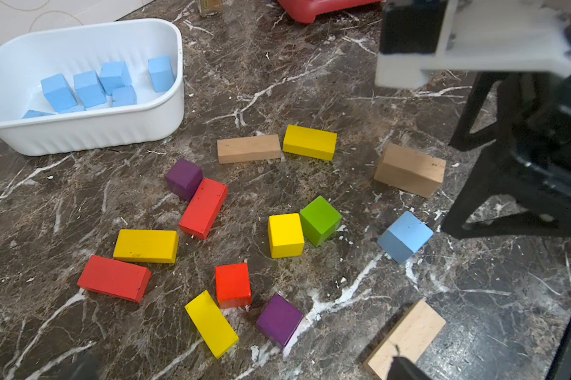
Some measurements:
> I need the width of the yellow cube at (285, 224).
Around 3.2 centimetres.
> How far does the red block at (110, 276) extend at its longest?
Around 6.3 centimetres.
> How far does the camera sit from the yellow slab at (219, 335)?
Around 24.8 centimetres.
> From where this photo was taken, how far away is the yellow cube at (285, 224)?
Around 27.7 centimetres.
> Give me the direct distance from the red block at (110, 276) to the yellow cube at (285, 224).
Around 17.3 centimetres.
